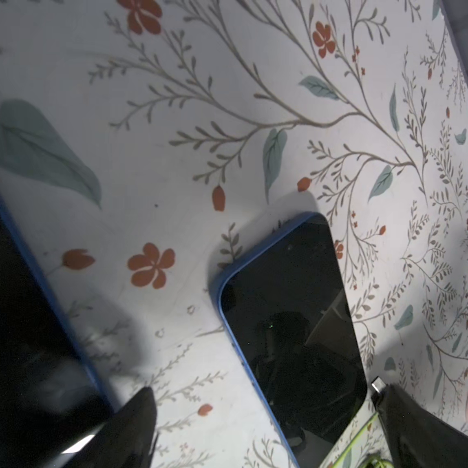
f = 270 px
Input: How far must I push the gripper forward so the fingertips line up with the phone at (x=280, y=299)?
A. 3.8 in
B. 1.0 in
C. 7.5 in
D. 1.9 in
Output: D.
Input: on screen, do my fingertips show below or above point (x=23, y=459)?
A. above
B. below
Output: A.
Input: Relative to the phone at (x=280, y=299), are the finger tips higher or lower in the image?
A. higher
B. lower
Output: B.
